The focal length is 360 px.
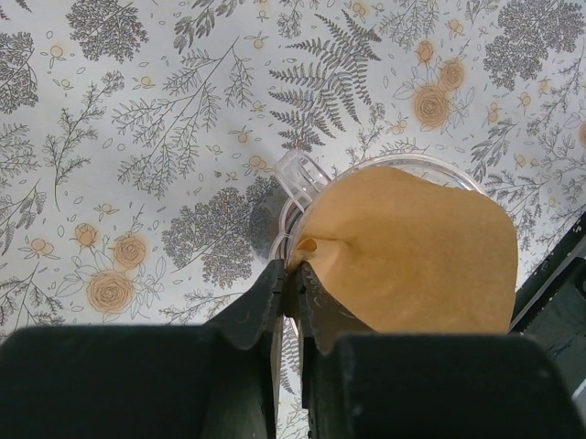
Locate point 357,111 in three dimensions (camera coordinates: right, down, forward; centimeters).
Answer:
(6.3, -11.2, 35.8)

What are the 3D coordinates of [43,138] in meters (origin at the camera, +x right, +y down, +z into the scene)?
(-0.212, -0.071, 0.299)

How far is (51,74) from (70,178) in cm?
8.7

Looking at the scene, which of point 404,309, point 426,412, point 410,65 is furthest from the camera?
point 410,65

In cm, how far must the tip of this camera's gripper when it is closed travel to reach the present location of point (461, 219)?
7.9

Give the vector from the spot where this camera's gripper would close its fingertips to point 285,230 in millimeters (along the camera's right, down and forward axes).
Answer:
(-7, -12, 200)

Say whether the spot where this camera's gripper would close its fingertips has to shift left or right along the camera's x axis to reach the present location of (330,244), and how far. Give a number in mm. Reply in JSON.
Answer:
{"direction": "right", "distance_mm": 19}

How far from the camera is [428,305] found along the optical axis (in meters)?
0.177

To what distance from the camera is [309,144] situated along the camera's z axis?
34.9cm

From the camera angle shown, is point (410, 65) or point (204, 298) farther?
point (410, 65)

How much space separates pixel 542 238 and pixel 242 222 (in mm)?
357

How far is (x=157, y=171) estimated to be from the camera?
12.66 inches

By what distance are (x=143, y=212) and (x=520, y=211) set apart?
41.0 cm

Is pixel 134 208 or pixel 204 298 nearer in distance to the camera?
pixel 134 208

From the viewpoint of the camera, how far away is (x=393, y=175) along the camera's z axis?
0.481 ft

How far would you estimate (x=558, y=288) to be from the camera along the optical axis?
1.422 feet

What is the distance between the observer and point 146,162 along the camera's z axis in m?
0.319

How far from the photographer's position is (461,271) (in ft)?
0.547

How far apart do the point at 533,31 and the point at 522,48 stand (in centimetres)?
2.3

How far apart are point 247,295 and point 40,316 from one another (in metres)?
0.303

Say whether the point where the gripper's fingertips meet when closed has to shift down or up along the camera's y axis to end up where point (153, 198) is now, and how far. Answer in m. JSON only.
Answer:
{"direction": "up", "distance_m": 0.042}

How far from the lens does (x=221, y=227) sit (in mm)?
339

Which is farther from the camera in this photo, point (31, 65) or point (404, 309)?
point (31, 65)

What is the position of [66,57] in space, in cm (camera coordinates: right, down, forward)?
(-19.2, -14.0, 29.7)

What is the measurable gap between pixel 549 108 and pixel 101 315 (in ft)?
1.726

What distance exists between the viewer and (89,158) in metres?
0.308

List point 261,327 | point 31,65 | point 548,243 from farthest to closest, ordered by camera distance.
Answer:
point 548,243 > point 31,65 > point 261,327
